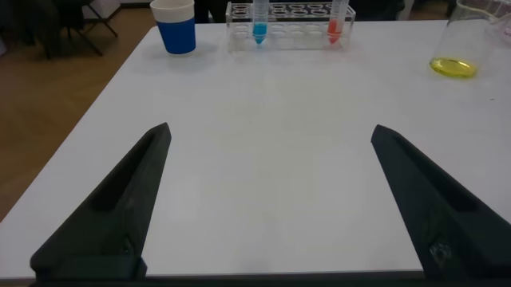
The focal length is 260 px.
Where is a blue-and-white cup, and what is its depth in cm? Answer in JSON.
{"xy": [172, 11], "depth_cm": 43.1}
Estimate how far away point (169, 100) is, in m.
0.396
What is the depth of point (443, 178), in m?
0.088
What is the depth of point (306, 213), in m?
0.255
